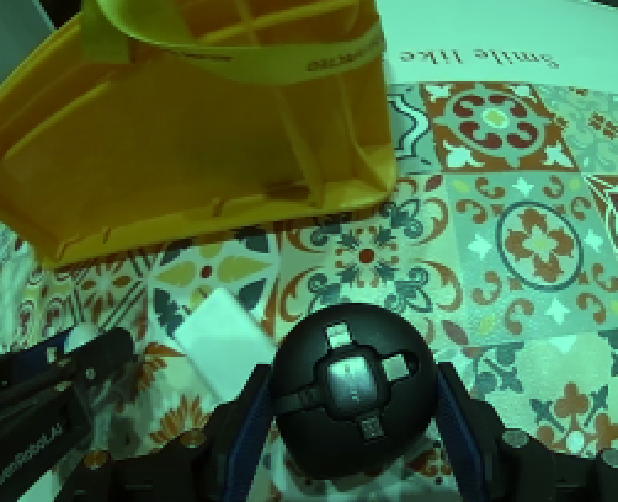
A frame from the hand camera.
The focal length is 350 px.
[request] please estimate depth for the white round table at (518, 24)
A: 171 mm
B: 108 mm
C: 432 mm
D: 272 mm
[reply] D
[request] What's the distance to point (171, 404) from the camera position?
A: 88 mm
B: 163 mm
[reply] B
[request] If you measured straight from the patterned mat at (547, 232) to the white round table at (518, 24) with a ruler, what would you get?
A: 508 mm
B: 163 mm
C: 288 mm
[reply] C
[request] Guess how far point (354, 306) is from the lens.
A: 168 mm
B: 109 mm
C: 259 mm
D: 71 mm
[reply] B
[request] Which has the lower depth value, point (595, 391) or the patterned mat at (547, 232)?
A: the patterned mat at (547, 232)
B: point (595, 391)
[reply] B
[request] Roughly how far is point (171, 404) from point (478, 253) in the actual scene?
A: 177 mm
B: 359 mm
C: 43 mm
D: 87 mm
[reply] A
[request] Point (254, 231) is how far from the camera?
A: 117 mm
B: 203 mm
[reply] B
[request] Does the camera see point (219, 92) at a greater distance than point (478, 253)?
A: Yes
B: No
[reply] B
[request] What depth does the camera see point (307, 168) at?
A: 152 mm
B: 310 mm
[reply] A
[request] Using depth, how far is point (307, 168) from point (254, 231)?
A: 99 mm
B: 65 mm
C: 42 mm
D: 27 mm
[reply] B
